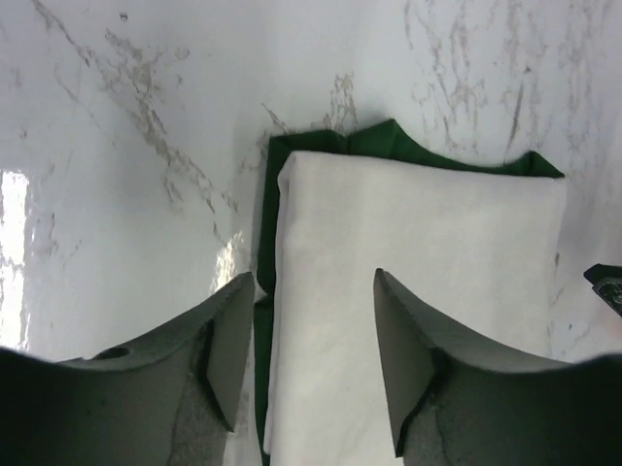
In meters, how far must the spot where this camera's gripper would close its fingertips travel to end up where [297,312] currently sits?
0.052

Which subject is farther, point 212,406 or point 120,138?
point 120,138

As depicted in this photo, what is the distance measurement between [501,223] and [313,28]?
0.172 m

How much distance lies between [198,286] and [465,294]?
170 mm

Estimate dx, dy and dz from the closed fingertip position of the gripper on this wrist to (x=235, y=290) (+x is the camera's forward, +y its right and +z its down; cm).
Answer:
(-3.2, -2.3, -0.1)

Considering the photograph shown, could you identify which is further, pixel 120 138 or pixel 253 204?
pixel 253 204

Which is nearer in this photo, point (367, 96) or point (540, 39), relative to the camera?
point (367, 96)

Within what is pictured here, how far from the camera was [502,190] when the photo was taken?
25.3 cm

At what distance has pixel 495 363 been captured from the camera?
6.4cm

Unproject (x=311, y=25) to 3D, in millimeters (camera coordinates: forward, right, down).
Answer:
(195, -3, -108)

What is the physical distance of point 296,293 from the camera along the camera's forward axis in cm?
19.4

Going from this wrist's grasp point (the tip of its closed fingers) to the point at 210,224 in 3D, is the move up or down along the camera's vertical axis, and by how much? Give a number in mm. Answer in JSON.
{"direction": "up", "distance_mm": 24}

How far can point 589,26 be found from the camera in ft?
0.995

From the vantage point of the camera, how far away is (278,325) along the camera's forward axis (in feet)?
0.655

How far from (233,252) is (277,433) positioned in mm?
103

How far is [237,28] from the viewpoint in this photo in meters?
0.178

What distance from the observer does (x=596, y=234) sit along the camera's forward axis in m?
0.383

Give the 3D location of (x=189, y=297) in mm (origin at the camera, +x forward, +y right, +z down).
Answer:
(196, -66, 32)

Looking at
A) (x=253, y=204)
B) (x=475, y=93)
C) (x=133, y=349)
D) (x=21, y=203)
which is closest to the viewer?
(x=133, y=349)

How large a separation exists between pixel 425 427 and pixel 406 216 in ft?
0.508

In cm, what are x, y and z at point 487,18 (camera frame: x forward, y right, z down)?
(25.0, 11.4, -14.4)

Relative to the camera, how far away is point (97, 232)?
0.169m

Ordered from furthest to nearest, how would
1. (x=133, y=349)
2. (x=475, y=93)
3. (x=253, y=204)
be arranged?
(x=475, y=93) > (x=253, y=204) > (x=133, y=349)

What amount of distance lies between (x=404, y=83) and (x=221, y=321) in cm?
19.3

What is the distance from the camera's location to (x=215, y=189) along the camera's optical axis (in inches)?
7.48

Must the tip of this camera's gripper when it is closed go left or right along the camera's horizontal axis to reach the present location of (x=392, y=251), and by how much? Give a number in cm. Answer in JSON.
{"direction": "right", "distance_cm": 4.5}

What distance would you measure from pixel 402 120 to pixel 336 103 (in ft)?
0.160
